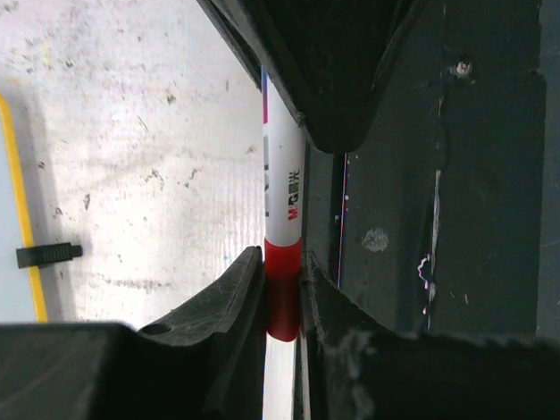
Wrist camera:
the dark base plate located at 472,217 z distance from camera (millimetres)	256
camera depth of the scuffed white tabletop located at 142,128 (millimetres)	282
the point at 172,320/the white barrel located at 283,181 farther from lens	white barrel located at 283,181
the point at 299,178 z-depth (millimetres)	102
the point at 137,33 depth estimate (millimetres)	285
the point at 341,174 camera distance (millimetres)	269
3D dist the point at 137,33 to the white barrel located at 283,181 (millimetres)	244
